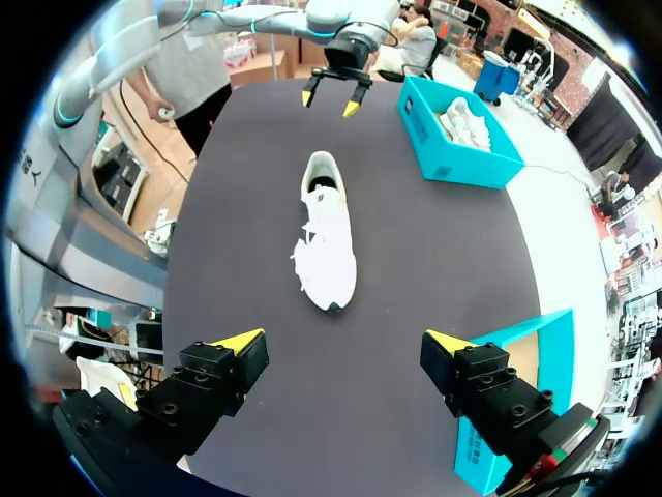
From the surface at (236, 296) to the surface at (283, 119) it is 538 mm.
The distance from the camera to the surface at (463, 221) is 492 mm.
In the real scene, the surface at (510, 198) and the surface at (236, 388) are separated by 795 mm, point to point.
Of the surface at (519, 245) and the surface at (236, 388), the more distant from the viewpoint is the surface at (519, 245).
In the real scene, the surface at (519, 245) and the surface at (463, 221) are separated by 219 mm, point to point.
